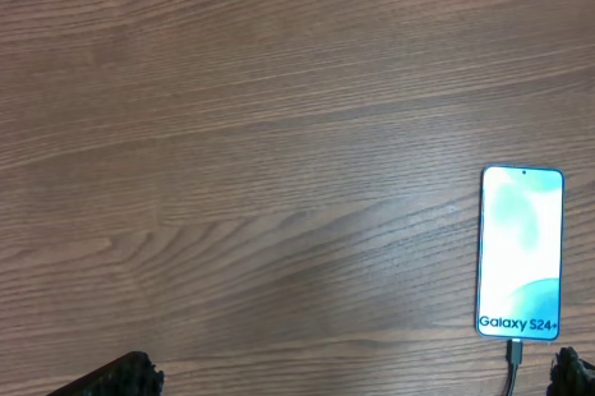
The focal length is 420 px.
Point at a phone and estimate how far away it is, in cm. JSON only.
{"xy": [524, 189], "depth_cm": 38.6}
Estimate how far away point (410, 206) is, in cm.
39.4
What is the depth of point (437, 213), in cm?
39.3
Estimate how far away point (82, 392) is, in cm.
7.2
